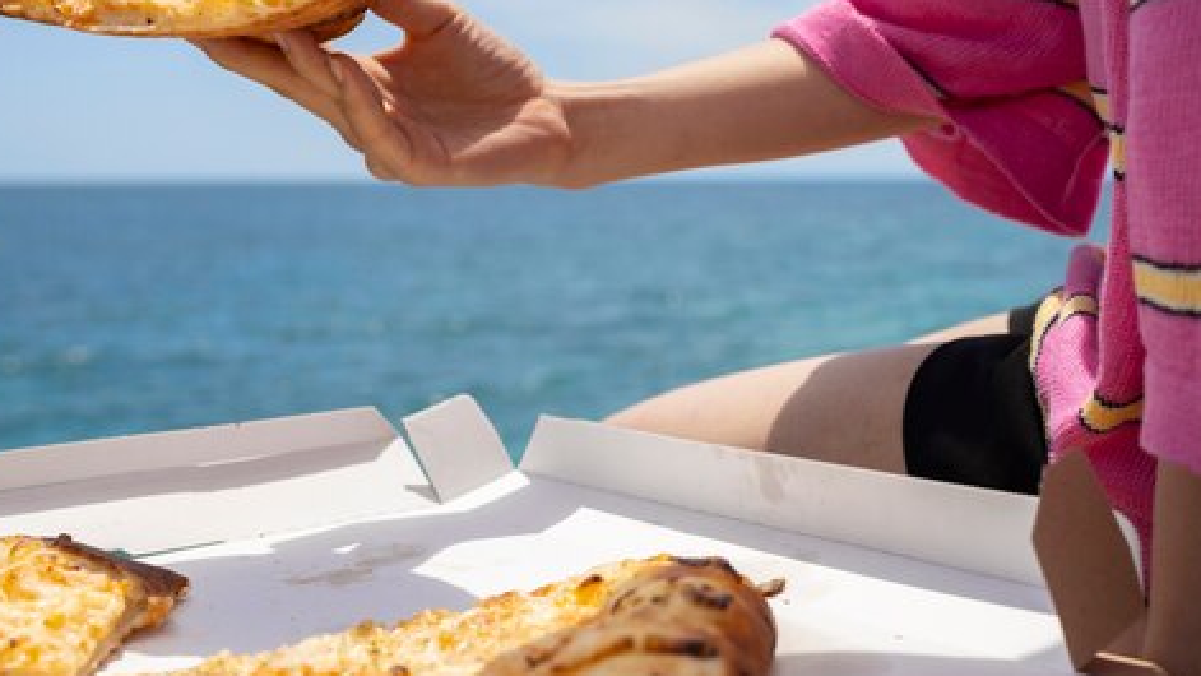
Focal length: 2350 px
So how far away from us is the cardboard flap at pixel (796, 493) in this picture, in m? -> 1.040 m
